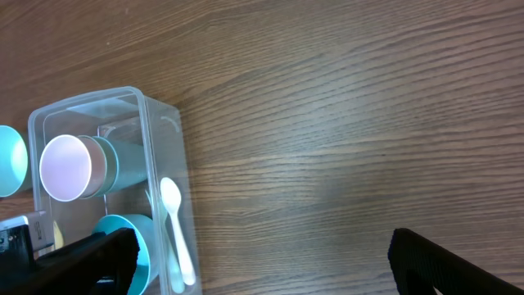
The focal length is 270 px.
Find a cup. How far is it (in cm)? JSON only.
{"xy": [15, 171], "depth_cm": 48.6}
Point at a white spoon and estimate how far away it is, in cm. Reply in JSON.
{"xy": [169, 192], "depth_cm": 37.7}
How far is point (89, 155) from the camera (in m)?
0.291
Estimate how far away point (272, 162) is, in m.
0.362
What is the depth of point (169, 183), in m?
0.371
